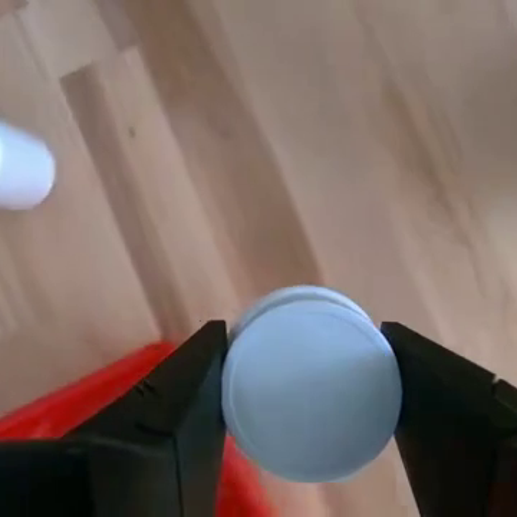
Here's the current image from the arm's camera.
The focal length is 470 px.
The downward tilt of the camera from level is 87 degrees.
